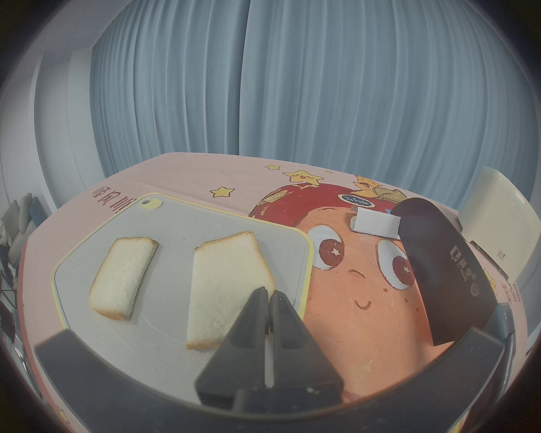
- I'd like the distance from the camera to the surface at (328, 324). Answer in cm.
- 7.9cm.
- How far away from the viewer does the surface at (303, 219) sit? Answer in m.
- 0.172m.
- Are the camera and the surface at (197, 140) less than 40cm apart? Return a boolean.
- False
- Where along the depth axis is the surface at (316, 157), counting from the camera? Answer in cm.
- 78.6cm.
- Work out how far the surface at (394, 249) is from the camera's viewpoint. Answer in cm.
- 13.3cm.
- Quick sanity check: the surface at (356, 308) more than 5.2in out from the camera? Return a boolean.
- False
